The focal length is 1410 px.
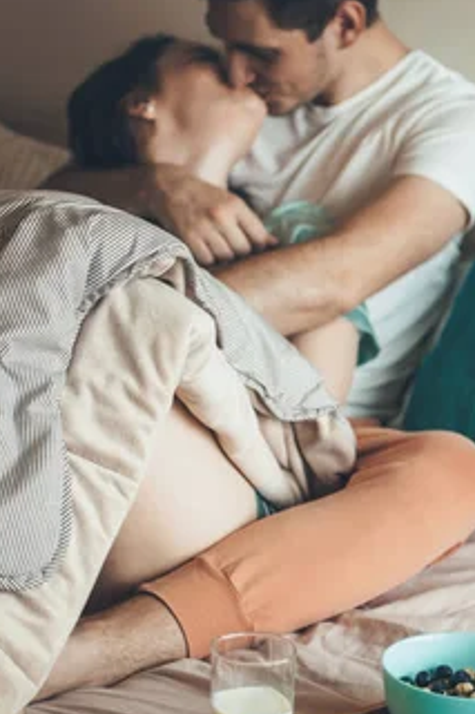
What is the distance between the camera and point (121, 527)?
4.97 ft

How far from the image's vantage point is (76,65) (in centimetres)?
305

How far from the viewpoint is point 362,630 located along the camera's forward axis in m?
1.53

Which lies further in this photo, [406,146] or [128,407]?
[406,146]

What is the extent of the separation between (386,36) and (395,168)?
0.30 m

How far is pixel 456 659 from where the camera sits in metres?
1.22

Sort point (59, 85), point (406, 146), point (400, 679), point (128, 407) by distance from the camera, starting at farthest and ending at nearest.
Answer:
point (59, 85) → point (406, 146) → point (128, 407) → point (400, 679)

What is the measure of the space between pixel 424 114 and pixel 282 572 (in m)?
1.00

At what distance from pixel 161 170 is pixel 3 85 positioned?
1.10m

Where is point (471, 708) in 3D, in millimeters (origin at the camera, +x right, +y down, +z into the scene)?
(187, 281, 1111)

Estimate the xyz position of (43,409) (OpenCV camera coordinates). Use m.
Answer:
(-0.18, 0.05, 1.34)

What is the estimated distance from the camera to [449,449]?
1799 millimetres

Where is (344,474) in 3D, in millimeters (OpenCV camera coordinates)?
(135, 148, 1774)

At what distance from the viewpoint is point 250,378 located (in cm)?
158

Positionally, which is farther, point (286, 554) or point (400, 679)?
point (286, 554)

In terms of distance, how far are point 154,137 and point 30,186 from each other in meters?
0.39

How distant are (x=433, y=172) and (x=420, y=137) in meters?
0.10

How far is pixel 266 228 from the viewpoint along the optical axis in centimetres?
229

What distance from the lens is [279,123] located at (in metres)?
2.48

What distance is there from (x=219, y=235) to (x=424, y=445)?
50cm

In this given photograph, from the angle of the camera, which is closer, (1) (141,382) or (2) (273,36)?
(1) (141,382)

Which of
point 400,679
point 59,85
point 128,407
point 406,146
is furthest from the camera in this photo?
point 59,85

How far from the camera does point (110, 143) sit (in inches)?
90.2
